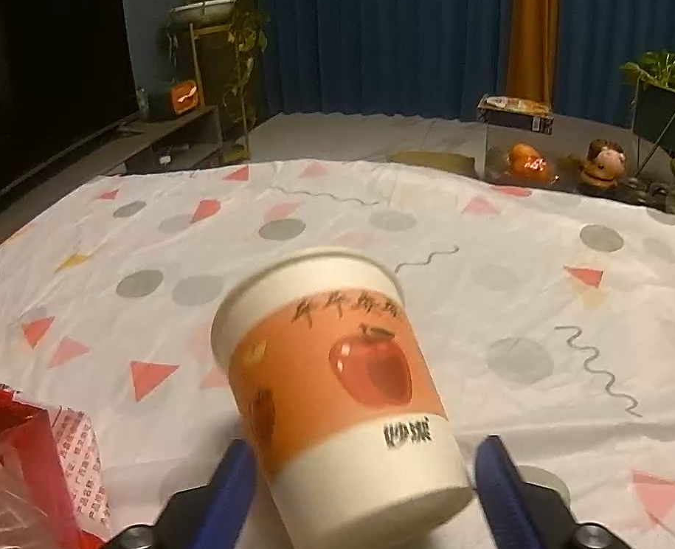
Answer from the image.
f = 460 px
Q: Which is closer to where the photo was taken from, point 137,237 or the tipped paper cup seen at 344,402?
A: The tipped paper cup seen at 344,402
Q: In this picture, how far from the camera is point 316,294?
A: 0.131 m
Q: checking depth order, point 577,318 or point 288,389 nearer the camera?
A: Point 288,389
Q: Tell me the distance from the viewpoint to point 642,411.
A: 0.162 m
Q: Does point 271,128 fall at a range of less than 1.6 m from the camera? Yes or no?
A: No
